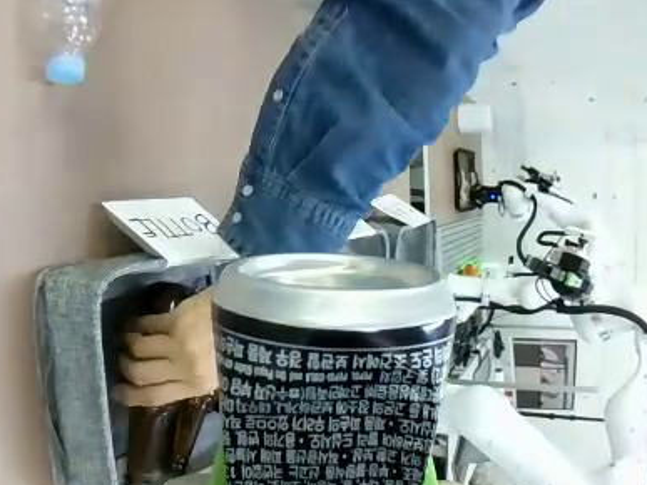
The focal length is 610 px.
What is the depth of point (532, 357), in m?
2.994
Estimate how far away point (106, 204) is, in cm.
52.3
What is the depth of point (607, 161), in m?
3.266
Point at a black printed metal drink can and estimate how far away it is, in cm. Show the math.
Position in the image: (331, 444)
Endpoints: (224, 449), (430, 449)
Size in pixels = 430 − 224 = 206 px
True size ≈ 3.9 cm
Depth = focal length × true size ÷ size in pixels = 610 × 3.9 ÷ 206 = 11.5 cm
